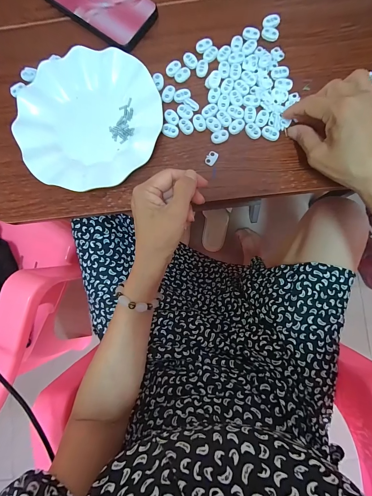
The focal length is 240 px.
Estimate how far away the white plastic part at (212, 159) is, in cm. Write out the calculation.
Edges: (215, 151), (207, 165)
True span ≈ 2.1 cm
Apparent span = √((215 - 207)² + (165 - 151)²) = 16 px
Depth = focal length · true span / apparent span = 240 · 2.1 / 16 = 31.5 cm
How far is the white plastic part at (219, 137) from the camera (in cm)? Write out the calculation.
Edges: (210, 136), (228, 136)
True span ≈ 2.4 cm
Apparent span = 228 - 210 = 18 px
Depth = focal length · true span / apparent span = 240 · 2.4 / 18 = 32.0 cm
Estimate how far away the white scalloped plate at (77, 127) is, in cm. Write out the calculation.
Edges: (12, 123), (163, 123)
True span ≈ 19.8 cm
Apparent span = 163 - 12 = 151 px
Depth = focal length · true span / apparent span = 240 · 19.8 / 151 = 31.5 cm
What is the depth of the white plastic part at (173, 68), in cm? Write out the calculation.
Edges: (178, 60), (167, 75)
True span ≈ 2.5 cm
Apparent span = √((178 - 167)² + (75 - 60)²) = 19 px
Depth = focal length · true span / apparent span = 240 · 2.5 / 19 = 31.6 cm
